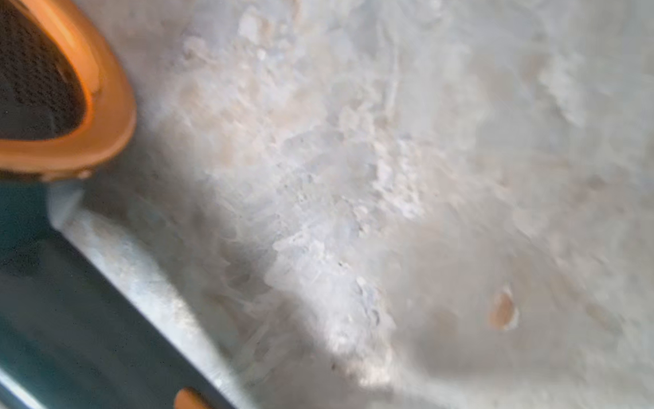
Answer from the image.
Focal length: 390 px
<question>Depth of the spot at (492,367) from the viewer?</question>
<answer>Around 10 centimeters</answer>
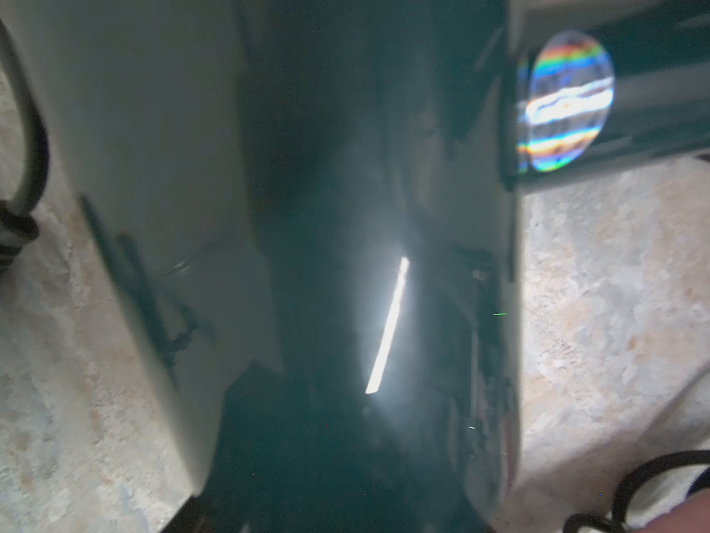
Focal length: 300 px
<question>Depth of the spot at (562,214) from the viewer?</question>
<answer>Around 11 centimeters</answer>
